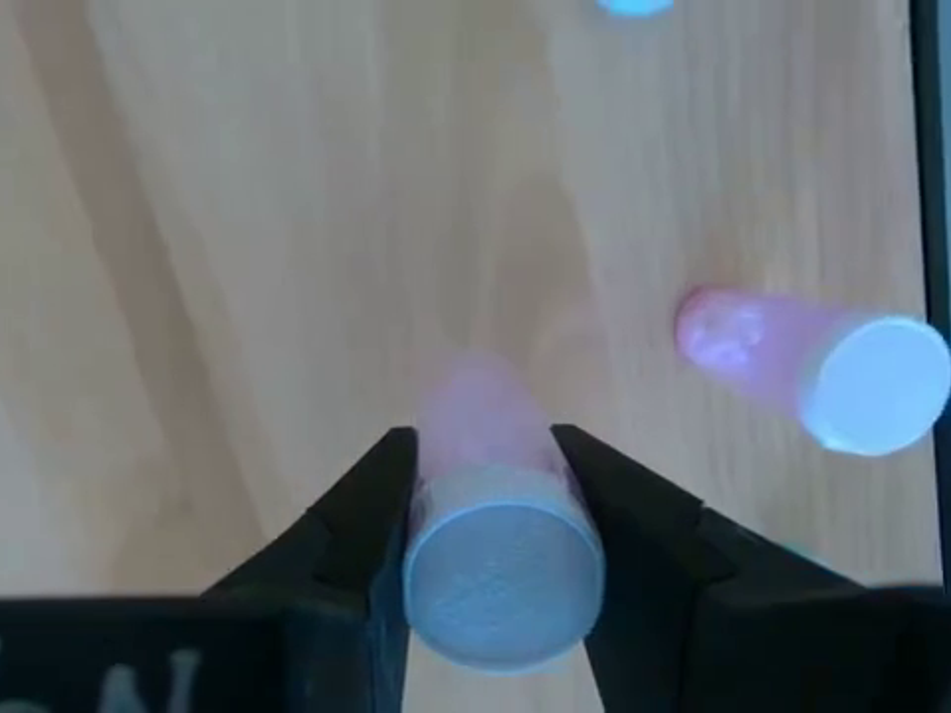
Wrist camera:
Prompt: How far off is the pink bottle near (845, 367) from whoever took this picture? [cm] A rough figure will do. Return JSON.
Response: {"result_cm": 11}

